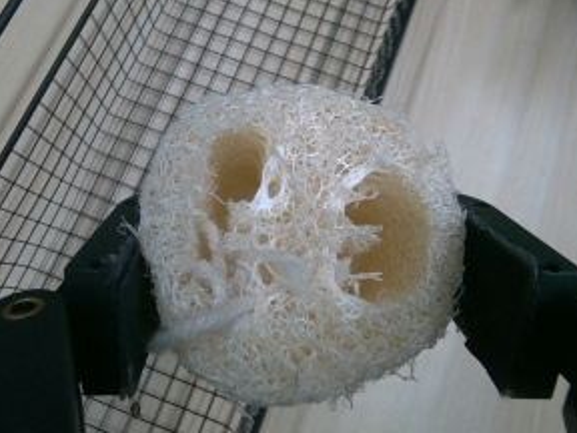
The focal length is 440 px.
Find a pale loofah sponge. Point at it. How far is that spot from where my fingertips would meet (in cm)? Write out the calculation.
Where the fingertips would meet: pixel (299, 221), depth ≈ 11.4 cm
Pale loofah sponge: pixel (301, 227), depth ≈ 6.8 cm
Ahead = object depth - fingertip depth = 6.8 - 11.4 = -4.6 cm
Right of the fingertips ≈ -0.4 cm
Down from the fingertips ≈ -0.2 cm
Straight-line distance = √(ahead² + right² + down²) = √((-4.6)² + (-0.4)² + (-0.2)²) = 4.6 cm
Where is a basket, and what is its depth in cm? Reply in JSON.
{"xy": [205, 23], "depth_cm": 29.6}
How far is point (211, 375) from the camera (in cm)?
6.3
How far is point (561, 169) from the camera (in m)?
0.28
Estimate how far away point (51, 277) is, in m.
0.25
